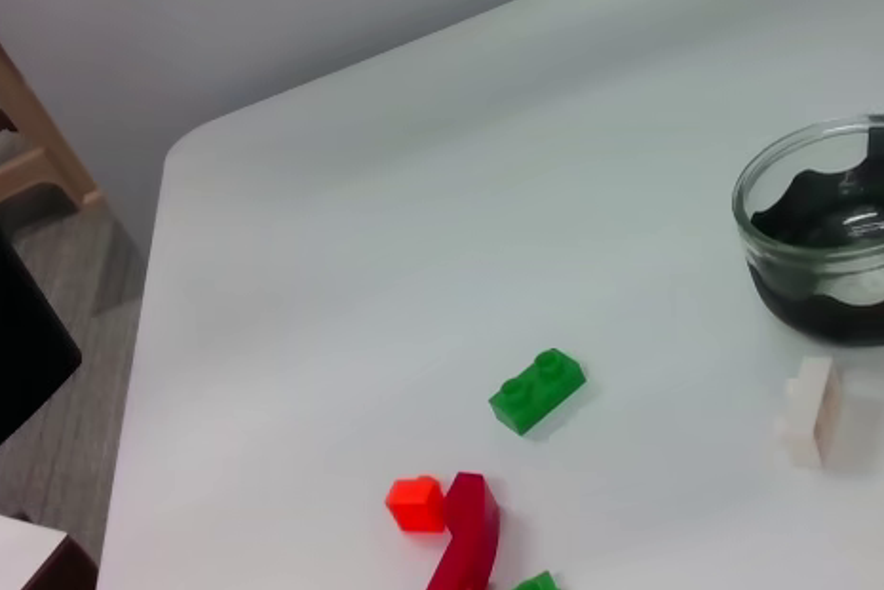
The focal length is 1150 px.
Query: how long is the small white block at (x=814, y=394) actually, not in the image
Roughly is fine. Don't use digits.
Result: Thirty-four millimetres.
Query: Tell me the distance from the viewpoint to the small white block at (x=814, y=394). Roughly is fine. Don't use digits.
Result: Three hundred forty-nine millimetres.
